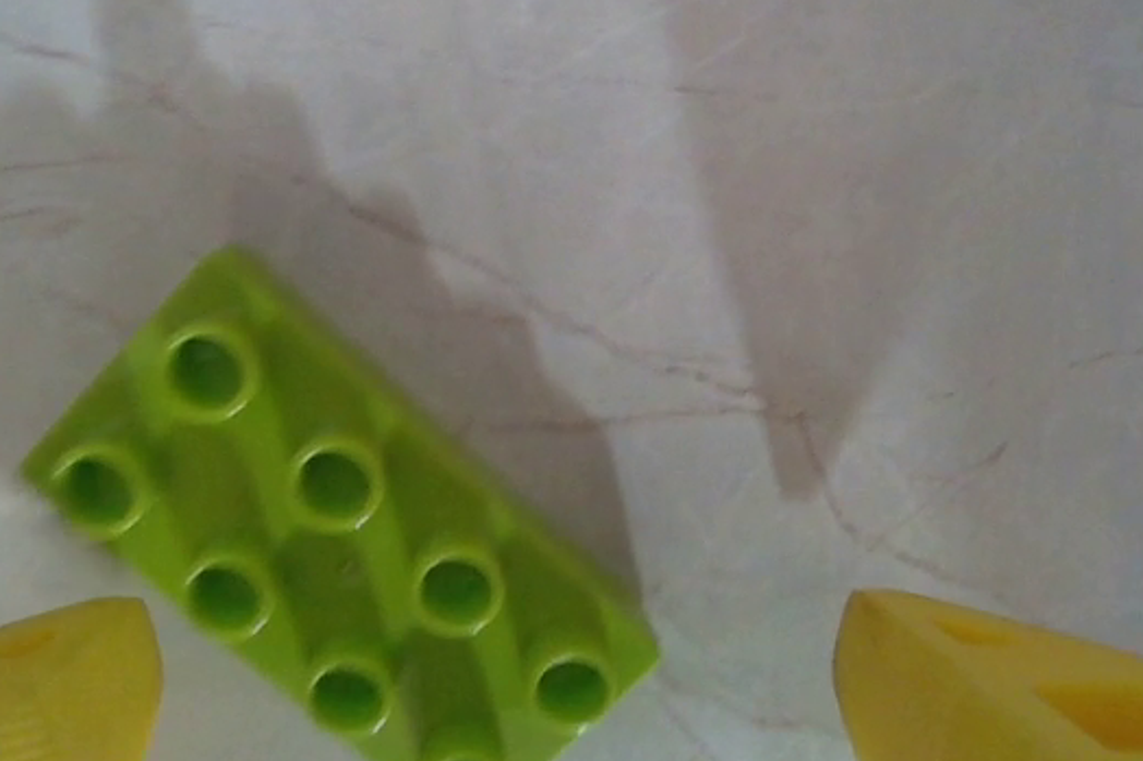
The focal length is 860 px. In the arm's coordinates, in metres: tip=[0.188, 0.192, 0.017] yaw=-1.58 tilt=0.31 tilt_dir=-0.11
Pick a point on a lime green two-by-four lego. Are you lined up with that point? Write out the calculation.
Lime green two-by-four lego: at (350, 576)
Going straight down, the gripper lands at: (494, 640)
Offset right in the image ≈ -0.014 m
Offset up in the image ≈ 0.010 m
Image right, in the arm's axes = (cos(yaw), sin(yaw)) = (cos(-1.58), sin(-1.58)) = (-0.009, -1.000)
Image up, in the arm's axes = (-sin(yaw), cos(yaw)) = (1.000, -0.009)
Move = offset right × image right + offset up × image up = -0.014 × (-0.009, -1.000) + 0.010 × (1.000, -0.009) = (0.010, 0.014) m
Goal = tip + move = (0.188, 0.192) + (0.010, 0.014) = (0.198, 0.206) m
Length of the move = √(0.010² + 0.014²) = 0.017 m
Lined up (within 0.02 m)? 0.017 < 0.02, so yes
